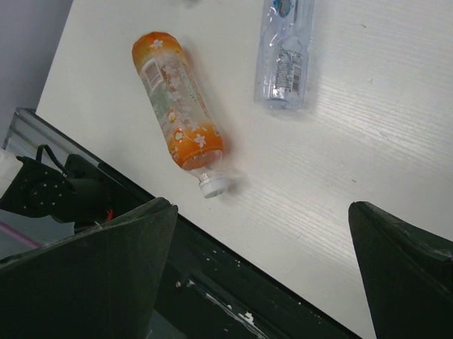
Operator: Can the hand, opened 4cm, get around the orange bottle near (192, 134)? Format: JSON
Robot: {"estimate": false}
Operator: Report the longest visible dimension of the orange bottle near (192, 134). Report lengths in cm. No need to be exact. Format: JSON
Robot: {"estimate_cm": 22}
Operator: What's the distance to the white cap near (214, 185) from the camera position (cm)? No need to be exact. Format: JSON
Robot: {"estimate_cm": 35}
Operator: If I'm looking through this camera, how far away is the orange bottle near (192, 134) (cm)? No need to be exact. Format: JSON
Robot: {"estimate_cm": 34}
